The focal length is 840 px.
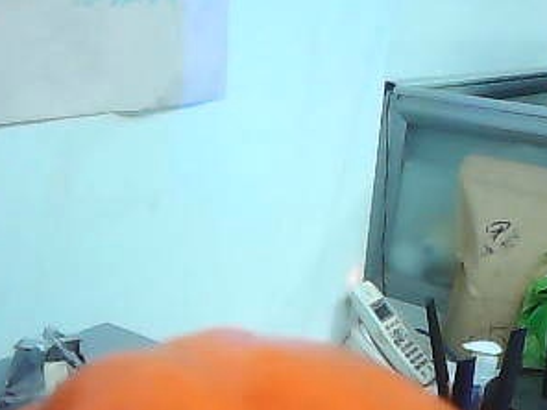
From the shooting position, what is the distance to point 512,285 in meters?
1.008

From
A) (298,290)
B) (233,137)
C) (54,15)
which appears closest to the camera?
(54,15)

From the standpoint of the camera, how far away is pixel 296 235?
959 millimetres

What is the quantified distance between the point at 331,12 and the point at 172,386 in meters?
0.871

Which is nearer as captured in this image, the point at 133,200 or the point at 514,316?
the point at 133,200

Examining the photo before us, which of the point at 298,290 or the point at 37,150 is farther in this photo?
the point at 298,290

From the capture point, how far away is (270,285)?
93.7cm

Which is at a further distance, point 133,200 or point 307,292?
point 307,292

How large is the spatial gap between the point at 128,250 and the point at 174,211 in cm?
6.2

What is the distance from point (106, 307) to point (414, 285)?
632 millimetres

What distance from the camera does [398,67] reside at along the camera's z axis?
1346 mm

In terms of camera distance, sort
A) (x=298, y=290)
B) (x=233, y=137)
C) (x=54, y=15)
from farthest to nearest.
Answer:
(x=298, y=290) > (x=233, y=137) > (x=54, y=15)

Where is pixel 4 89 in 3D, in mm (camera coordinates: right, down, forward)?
(-191, -81, 623)

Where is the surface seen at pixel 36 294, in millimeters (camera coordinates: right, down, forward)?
(-190, 72, 679)

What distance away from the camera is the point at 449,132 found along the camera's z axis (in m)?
1.188

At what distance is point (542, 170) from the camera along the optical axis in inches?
40.59

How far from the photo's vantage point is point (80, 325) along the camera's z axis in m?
0.722

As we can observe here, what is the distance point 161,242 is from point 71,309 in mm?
111

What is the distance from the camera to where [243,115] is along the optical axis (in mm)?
838

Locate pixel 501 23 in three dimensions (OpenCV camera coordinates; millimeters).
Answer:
(433, -343, 1616)

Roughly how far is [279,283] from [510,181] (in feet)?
1.088

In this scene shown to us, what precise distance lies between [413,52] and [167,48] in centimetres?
71.7

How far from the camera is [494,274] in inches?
40.43
